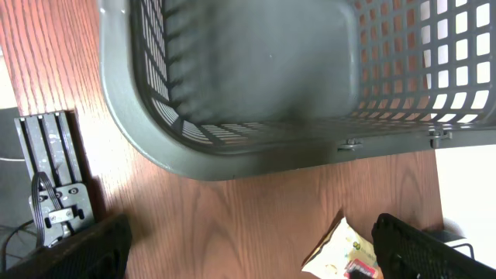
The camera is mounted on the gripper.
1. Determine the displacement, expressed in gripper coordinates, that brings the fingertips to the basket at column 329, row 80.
15.4 cm right; 3.8 cm down; 41.3 cm forward
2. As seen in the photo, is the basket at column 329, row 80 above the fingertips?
yes
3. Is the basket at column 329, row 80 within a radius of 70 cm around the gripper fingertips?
yes
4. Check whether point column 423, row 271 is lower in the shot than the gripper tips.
yes
